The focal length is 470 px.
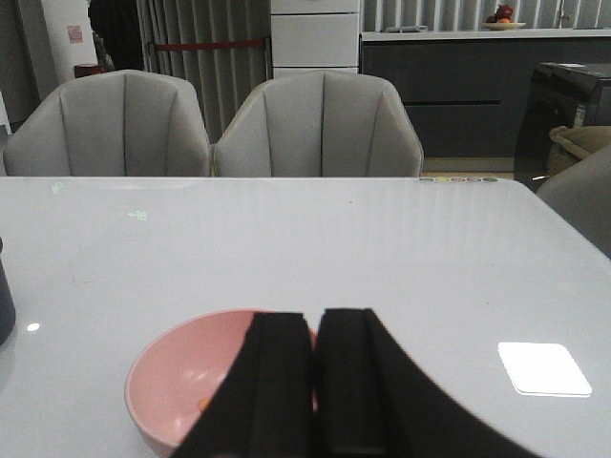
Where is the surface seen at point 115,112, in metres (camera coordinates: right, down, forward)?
(-0.470, -0.267, 1.190)

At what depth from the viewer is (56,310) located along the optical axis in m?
0.485

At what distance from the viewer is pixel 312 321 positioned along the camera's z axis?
1.512 feet

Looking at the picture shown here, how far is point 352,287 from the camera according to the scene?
51.9 centimetres

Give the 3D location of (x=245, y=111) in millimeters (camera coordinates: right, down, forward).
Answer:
(-136, -255, 1121)

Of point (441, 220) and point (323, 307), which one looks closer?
point (323, 307)

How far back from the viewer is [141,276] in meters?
0.550

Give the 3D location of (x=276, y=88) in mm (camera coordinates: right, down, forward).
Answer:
(-65, -319, 1154)

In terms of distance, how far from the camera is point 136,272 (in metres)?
0.560

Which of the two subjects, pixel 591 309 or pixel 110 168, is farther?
pixel 110 168

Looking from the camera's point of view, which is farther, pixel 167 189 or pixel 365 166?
pixel 365 166

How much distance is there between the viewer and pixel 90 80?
1190mm

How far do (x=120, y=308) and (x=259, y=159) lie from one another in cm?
69.0

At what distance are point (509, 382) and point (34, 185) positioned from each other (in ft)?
2.783

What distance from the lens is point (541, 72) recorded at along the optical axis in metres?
1.998

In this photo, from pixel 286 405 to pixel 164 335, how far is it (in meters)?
0.292

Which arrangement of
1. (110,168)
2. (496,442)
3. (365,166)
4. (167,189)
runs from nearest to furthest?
(496,442)
(167,189)
(365,166)
(110,168)

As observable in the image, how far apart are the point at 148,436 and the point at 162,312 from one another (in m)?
0.222

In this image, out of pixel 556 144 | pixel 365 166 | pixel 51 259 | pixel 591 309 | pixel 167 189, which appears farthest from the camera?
pixel 556 144

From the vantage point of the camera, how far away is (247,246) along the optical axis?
0.619 m

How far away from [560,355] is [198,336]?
309 millimetres

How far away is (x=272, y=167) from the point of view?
3.782ft

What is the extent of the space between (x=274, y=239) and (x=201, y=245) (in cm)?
9.7
